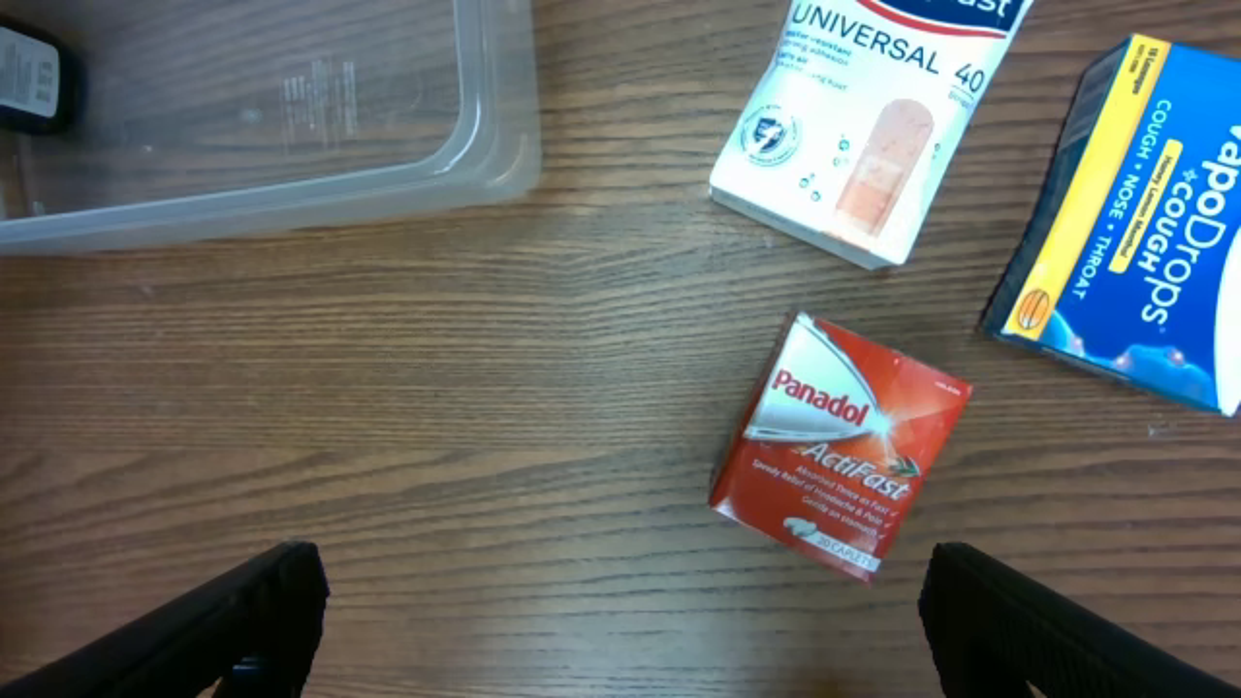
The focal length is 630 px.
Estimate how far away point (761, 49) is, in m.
0.266
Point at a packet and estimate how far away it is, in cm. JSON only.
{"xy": [867, 94], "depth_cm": 22.0}
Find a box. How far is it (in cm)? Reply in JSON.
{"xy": [856, 410], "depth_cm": 23.9}
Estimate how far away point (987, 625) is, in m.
0.078
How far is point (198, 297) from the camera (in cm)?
32.8
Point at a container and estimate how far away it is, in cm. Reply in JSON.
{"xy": [286, 115], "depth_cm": 31.1}
